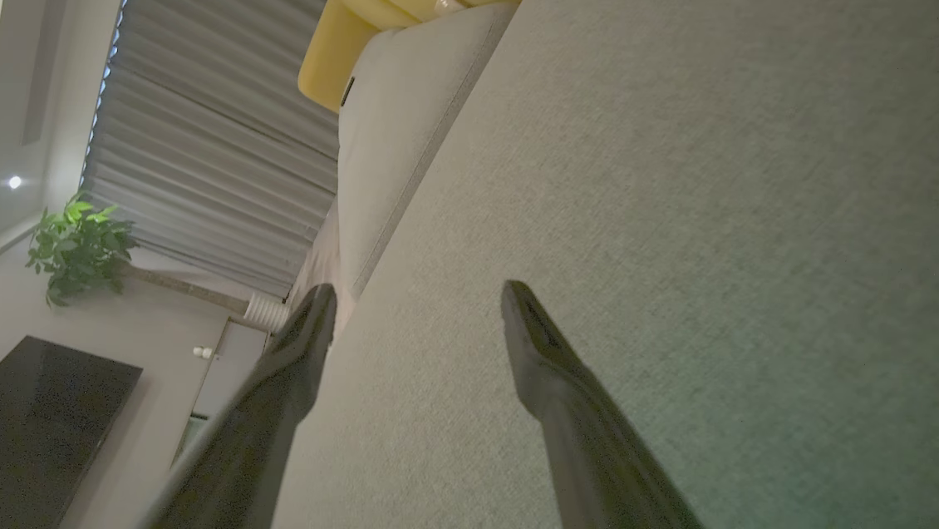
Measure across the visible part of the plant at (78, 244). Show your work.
Actual span ≈ 70.2 cm
Opposite edges: (68, 201), (89, 289)
Apparent span = √((89 − 68)² + (289 − 201)²) = 90 px
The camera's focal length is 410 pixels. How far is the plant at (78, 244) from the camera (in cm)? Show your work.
Depth = focal length × actual span ÷ apparent span = 410 × 70.2 ÷ 90 = 319.8 cm
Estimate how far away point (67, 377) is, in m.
2.479
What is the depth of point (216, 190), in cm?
384.1
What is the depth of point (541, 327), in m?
0.089
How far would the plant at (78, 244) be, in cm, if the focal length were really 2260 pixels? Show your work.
Depth = focal length × actual span ÷ apparent span = 2260 × 70.2 ÷ 90 = 1762.8 cm
